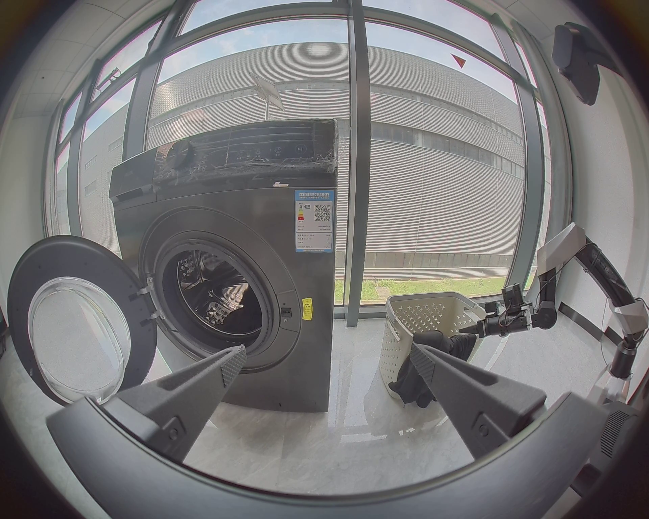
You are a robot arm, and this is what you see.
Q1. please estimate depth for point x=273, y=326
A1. 14.9in.

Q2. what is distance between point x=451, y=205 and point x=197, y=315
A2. 53.6in.

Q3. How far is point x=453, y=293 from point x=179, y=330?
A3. 40.0in.

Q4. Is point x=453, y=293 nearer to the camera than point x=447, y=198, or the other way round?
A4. Point x=453, y=293.

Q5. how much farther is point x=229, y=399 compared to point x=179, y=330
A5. 3.6in.

